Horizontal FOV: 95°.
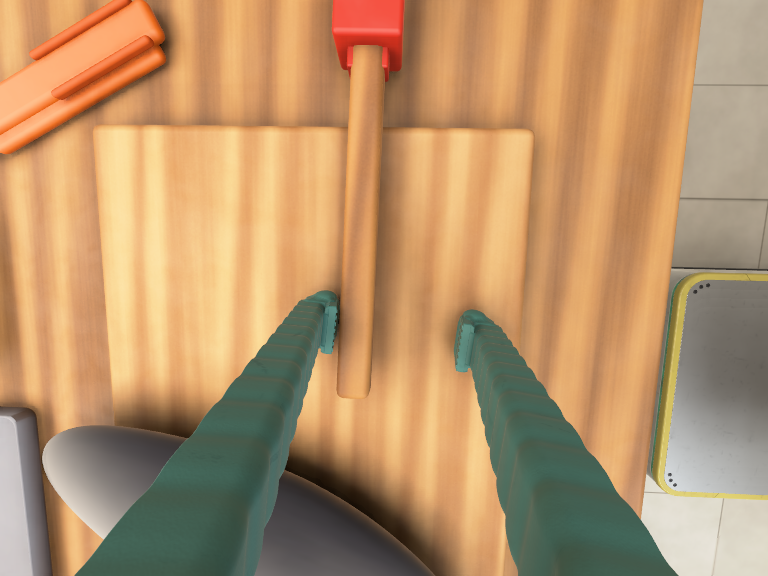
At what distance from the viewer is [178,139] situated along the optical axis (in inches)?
11.78

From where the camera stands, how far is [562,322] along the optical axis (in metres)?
0.329

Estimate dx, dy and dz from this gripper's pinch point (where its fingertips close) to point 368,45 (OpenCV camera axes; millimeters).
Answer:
(-23, -218, -35)

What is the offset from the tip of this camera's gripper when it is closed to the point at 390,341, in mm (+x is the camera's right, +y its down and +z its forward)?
(-5, 13, 12)

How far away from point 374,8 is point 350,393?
0.282 metres

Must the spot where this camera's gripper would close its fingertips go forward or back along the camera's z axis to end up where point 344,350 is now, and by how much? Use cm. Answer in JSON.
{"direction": "back", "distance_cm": 3.2}

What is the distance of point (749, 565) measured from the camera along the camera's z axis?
1119 mm

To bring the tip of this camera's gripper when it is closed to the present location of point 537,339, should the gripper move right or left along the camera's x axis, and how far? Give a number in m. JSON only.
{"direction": "right", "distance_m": 0.134}

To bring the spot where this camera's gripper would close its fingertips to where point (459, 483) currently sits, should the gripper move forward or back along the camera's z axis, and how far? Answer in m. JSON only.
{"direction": "forward", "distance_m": 0.026}

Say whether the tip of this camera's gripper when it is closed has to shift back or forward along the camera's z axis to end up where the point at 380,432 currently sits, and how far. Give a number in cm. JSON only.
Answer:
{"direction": "forward", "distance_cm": 2.3}

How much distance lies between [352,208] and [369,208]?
0.013 metres

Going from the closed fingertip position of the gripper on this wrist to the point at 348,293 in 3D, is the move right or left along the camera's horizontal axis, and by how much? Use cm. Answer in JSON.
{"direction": "left", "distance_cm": 3.8}

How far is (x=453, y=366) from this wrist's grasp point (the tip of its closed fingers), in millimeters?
63

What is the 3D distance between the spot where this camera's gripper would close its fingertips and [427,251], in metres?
0.071

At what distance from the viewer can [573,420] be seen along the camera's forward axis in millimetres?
340

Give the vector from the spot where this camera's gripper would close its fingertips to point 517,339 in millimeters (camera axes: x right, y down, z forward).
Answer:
(106, 10, 8)

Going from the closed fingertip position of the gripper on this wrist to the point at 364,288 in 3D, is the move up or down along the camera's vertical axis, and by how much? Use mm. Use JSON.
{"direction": "up", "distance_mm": 34}

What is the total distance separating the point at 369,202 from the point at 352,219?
1.8 centimetres

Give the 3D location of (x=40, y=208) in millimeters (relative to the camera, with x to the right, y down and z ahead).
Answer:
(-327, -76, 335)

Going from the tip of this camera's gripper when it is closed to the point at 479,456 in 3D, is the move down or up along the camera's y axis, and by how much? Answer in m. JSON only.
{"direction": "down", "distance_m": 0.120}
